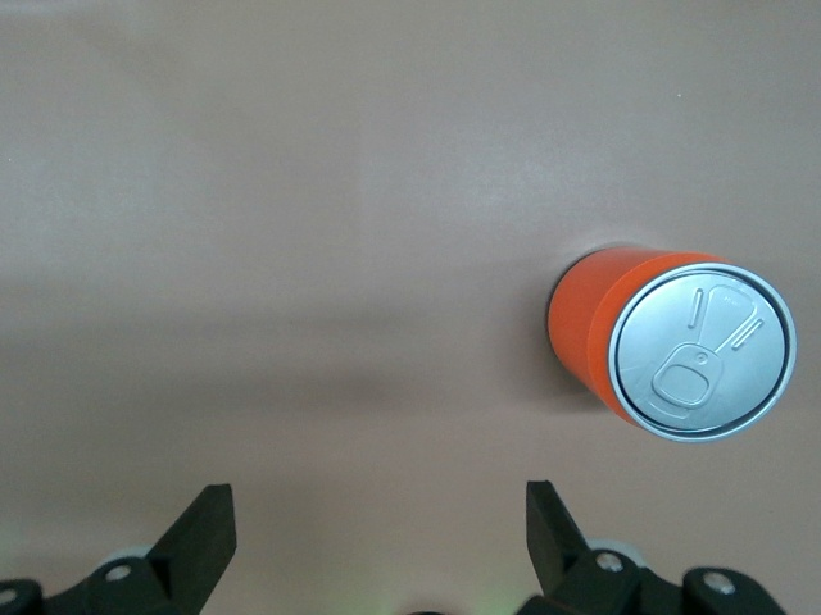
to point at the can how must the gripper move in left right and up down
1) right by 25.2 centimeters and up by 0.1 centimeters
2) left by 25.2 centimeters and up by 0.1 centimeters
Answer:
1) right by 25.2 centimeters and up by 0.1 centimeters
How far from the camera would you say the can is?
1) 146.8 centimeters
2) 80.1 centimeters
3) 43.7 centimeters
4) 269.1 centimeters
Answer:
3) 43.7 centimeters
